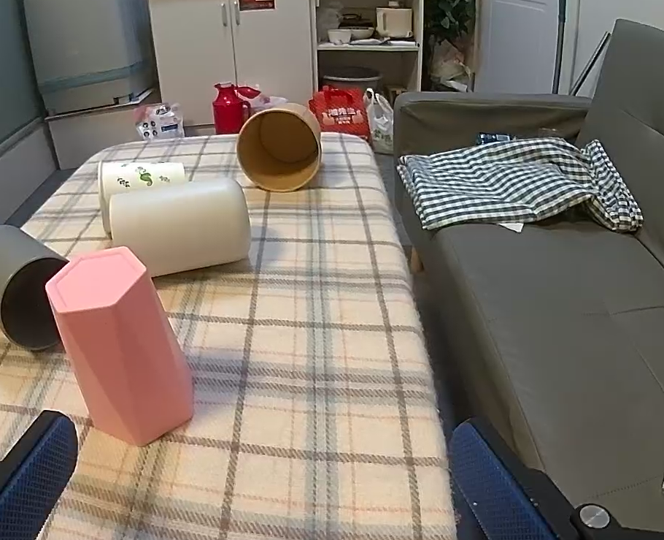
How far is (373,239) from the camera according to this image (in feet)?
1.293

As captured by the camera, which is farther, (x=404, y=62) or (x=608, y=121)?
(x=404, y=62)

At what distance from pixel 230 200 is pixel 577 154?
3.072ft

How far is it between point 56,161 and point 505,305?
6.885 ft

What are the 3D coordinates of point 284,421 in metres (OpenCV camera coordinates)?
(-0.025, 0.085, 0.241)

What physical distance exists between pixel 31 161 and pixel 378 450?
6.693 feet

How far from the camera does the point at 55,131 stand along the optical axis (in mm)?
1764

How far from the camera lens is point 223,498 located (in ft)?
0.654

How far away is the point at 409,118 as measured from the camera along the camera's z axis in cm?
106.2

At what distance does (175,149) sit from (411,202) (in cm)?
55.8

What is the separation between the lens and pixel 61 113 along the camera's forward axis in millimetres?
1726

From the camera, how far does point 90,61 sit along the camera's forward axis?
1.609 metres

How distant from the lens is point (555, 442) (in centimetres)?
45.5

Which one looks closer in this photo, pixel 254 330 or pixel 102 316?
pixel 102 316

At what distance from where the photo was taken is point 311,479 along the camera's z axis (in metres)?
0.212

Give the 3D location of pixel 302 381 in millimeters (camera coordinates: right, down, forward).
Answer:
(-17, 67, 266)

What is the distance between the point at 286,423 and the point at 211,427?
0.138 ft

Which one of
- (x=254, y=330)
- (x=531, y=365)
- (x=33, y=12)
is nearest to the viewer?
(x=254, y=330)

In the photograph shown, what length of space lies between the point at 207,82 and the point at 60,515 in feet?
6.407

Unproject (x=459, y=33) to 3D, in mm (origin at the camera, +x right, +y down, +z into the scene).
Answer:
(656, -1144, 1929)

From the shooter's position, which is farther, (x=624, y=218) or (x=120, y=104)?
(x=120, y=104)

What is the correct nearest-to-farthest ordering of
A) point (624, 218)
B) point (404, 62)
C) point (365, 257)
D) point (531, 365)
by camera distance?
point (365, 257) → point (531, 365) → point (624, 218) → point (404, 62)

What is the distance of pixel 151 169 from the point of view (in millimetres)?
386
